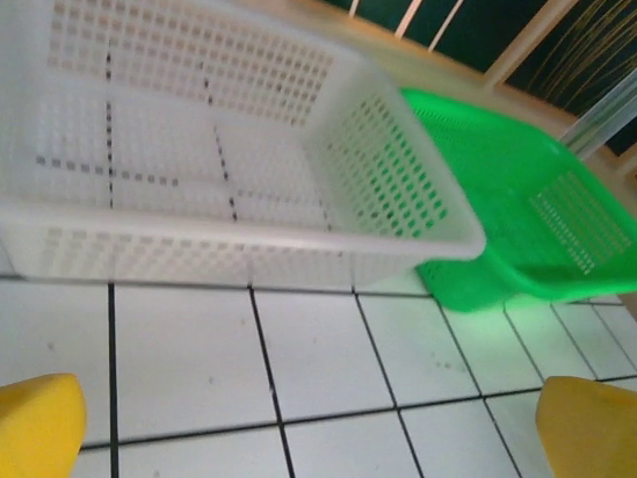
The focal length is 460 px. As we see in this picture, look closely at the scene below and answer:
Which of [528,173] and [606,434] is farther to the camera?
[528,173]

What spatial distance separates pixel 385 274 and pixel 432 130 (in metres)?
0.243

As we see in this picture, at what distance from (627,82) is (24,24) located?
0.816 m

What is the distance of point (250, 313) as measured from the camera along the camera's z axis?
1.085 ft

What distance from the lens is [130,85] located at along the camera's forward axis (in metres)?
0.400

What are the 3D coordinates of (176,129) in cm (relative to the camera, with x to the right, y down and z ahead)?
(-12.9, -10.0, 41.1)

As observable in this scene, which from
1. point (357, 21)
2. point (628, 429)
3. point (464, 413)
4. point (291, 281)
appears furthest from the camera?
point (357, 21)

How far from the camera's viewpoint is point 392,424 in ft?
1.102

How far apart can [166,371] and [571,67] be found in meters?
0.702

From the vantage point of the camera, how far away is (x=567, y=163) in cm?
65.9

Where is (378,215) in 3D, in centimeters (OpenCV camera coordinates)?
(5.5, -2.2, 42.0)

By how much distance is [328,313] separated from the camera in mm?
370

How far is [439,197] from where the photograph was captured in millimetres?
383

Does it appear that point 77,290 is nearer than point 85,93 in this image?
Yes

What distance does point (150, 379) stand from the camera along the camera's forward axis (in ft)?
0.872

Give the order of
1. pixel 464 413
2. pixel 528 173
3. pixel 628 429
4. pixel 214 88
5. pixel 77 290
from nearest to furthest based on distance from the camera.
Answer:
pixel 628 429 → pixel 77 290 → pixel 464 413 → pixel 214 88 → pixel 528 173

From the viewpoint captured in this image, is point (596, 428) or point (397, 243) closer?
point (596, 428)

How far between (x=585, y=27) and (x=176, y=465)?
2.330 ft

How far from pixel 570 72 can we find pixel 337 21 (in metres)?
0.393

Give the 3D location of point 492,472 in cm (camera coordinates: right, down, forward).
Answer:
(13.2, 17.8, 35.4)

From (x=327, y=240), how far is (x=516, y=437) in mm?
268

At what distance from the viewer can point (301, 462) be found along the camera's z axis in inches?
11.11

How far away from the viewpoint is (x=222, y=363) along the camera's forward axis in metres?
0.296
